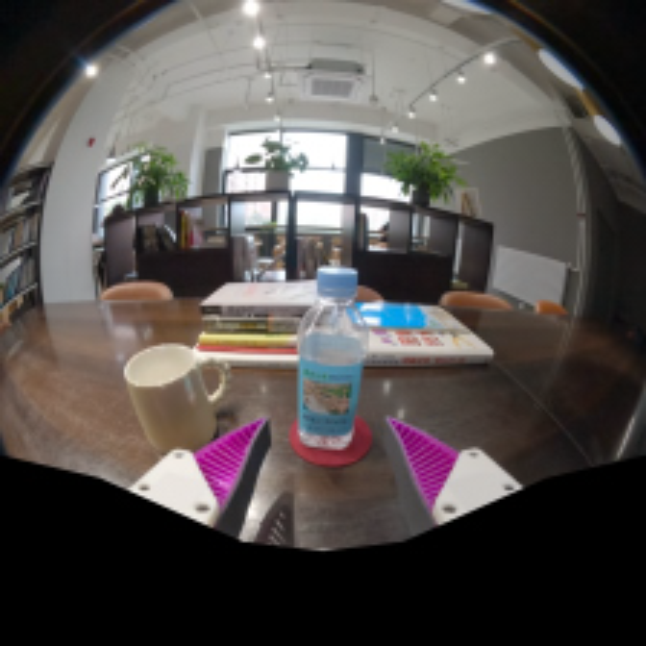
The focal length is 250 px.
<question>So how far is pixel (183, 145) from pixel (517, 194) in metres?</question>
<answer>approx 6.8 m</answer>
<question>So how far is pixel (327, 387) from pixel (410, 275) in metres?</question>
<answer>approx 1.5 m</answer>
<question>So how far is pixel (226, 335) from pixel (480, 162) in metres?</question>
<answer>approx 5.3 m</answer>
